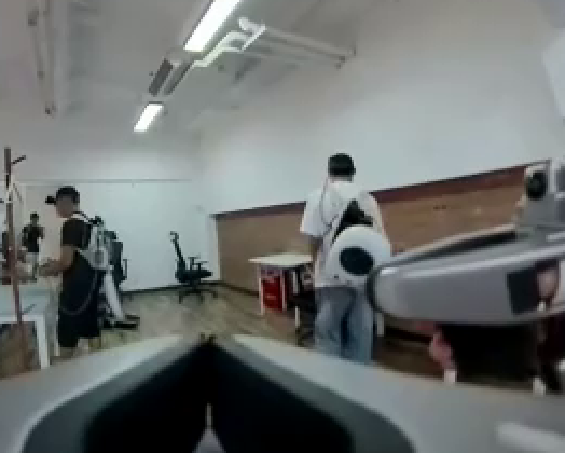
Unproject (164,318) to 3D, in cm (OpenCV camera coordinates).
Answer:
(-155.0, 129.6, 423.8)

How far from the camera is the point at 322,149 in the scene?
3.690 meters

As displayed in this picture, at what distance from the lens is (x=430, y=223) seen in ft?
9.546

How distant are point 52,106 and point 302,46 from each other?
4338mm

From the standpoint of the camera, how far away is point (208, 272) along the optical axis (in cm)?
547.0

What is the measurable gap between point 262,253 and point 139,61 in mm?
3350

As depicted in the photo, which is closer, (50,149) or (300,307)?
(300,307)

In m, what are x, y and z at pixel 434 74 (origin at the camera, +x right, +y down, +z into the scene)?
(1.314, -1.205, 2.523)

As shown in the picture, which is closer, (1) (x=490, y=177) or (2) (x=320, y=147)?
(1) (x=490, y=177)

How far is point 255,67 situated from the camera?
153.53 inches

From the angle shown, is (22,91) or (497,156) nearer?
(497,156)

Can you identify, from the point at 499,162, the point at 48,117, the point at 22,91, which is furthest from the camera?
the point at 48,117

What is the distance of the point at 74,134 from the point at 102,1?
341.3 cm

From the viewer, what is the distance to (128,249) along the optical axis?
219.56 inches

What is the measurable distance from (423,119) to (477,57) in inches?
26.32

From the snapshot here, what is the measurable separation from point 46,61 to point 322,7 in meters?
3.335

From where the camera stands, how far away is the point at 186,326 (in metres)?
3.915

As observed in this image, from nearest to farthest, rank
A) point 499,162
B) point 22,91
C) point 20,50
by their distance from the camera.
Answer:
point 499,162
point 20,50
point 22,91

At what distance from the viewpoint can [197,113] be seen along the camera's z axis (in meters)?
5.340

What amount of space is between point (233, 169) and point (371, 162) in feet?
8.667

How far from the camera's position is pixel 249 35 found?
247.8 centimetres

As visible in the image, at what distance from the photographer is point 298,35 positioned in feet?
8.734

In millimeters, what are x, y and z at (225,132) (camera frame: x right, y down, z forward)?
(-935, -1589, 5307)
